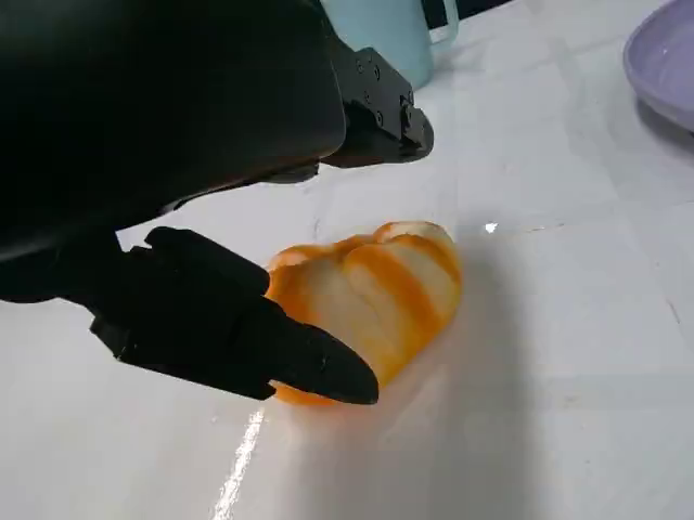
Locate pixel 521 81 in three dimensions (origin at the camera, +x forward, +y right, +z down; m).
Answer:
(0.321, 0.127, -0.137)

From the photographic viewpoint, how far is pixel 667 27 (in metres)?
0.23

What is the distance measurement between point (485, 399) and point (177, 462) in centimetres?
14.4

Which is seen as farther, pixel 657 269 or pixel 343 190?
pixel 343 190

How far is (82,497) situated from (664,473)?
0.24 meters

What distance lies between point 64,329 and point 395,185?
0.937ft

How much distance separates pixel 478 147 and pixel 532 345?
0.16 m

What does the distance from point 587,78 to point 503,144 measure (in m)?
0.08

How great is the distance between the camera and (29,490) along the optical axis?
0.23 m

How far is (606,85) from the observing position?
0.27 metres

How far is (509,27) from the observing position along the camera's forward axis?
1.329ft

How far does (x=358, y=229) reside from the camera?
271 millimetres

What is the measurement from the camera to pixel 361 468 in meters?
0.16

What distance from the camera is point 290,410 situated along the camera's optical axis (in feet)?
0.63

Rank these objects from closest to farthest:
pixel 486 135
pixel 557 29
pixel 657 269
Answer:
1. pixel 657 269
2. pixel 486 135
3. pixel 557 29

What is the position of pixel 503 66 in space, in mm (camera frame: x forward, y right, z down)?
(351, 125, -162)

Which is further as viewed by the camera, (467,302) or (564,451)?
(467,302)

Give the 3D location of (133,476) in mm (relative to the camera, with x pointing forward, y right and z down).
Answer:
(204, -106, 104)

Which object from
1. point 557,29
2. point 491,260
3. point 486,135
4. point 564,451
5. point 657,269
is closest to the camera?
point 564,451

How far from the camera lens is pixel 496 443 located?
146 mm

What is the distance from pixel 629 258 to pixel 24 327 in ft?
1.49

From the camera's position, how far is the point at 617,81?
268mm
